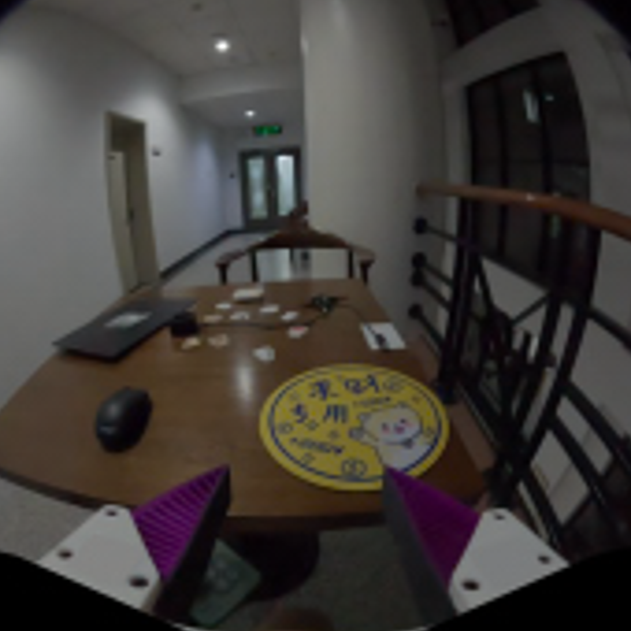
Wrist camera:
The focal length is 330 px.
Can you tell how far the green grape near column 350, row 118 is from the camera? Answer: I can't tell, because I don't see any green grape.
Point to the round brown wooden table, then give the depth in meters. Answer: column 57, row 439, 0.297 m
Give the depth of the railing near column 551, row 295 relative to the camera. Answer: Somewhere near 0.633 m.
